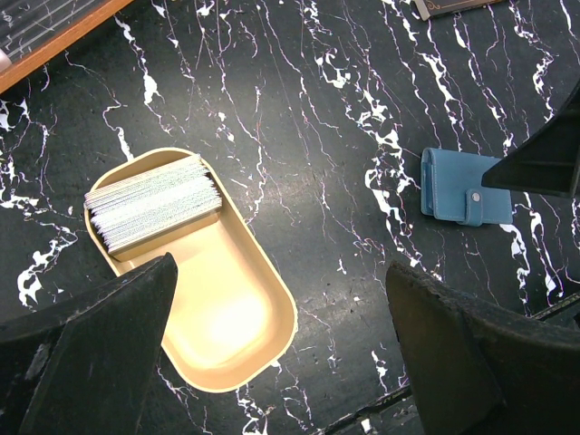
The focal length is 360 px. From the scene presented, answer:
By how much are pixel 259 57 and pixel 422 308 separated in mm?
319

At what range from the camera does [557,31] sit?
0.481 meters

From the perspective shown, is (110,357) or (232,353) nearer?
(110,357)

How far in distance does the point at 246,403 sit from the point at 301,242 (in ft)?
0.492

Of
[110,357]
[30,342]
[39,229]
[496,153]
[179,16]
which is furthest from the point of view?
[496,153]

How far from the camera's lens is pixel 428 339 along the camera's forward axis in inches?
4.12

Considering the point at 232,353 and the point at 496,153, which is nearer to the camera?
the point at 232,353

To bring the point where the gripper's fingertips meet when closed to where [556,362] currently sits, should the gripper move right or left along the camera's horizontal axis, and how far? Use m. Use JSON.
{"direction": "right", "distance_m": 0.045}

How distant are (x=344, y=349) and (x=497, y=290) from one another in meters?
0.195

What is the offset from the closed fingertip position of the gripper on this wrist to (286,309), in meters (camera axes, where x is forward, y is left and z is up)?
(0.145, -0.005, -0.055)

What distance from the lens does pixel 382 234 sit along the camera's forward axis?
364 millimetres

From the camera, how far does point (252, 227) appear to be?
0.329 metres

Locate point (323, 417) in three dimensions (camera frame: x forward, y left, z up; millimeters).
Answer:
(322, -37, -180)

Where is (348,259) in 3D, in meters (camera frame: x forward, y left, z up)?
(0.350, -0.064, -0.039)

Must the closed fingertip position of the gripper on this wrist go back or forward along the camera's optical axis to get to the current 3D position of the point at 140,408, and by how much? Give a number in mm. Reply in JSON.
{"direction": "back", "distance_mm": 34}

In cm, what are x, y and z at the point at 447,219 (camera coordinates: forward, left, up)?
(36.6, -16.9, 0.0)

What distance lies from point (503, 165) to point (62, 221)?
375mm

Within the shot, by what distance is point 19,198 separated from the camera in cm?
28.1

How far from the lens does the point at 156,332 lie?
12.8 centimetres

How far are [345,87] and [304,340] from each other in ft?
0.856

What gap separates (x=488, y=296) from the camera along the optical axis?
389 millimetres

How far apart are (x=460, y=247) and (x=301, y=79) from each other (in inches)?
9.83

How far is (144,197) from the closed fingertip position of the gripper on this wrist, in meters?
0.143

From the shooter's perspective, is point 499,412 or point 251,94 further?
point 251,94

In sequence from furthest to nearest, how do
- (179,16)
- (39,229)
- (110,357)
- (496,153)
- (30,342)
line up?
(496,153), (179,16), (39,229), (110,357), (30,342)

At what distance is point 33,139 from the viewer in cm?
29.0

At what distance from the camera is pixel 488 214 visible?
15.00 inches
